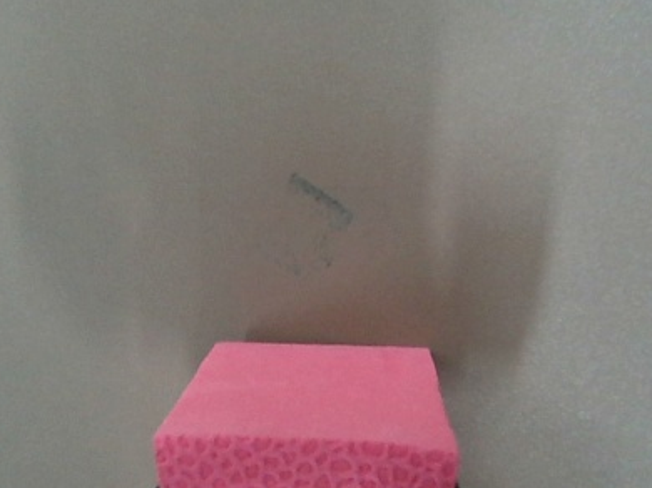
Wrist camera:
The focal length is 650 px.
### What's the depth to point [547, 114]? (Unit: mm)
161 millimetres.

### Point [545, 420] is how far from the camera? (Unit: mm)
174 millimetres.

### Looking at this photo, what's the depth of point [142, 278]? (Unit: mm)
187 millimetres.

